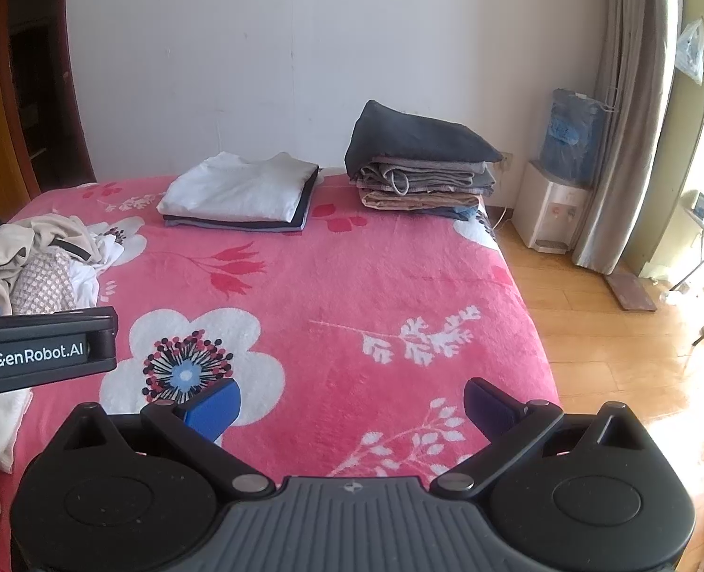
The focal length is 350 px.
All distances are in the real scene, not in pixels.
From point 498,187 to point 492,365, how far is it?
4.372ft

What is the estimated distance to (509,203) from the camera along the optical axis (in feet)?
5.080

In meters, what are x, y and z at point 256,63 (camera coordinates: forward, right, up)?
(1.201, -0.394, 0.917)

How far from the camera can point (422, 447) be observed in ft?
1.092

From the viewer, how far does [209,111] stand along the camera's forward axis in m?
1.327

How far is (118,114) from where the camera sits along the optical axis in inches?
51.10

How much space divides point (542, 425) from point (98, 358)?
0.137 meters

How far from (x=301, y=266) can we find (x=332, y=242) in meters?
0.078

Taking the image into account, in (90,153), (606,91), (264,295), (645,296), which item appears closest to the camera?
(264,295)

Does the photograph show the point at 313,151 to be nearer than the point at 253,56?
No

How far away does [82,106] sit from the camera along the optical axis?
1.241 m

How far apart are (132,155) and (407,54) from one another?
137.1 centimetres

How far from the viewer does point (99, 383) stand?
14.42 inches

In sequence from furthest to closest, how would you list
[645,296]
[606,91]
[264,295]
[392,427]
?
1. [645,296]
2. [606,91]
3. [264,295]
4. [392,427]

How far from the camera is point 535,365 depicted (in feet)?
1.354

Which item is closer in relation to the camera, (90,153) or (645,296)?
(645,296)

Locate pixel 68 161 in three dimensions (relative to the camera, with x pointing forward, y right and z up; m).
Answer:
(1.429, -1.614, 0.730)

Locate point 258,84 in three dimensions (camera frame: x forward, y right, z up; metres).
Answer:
(1.261, -0.390, 0.844)

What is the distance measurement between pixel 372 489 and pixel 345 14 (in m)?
1.487

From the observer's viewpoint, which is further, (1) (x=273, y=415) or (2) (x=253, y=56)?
(2) (x=253, y=56)

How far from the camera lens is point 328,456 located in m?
0.327

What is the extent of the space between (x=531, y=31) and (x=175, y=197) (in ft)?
4.721

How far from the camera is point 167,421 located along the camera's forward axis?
0.251 ft
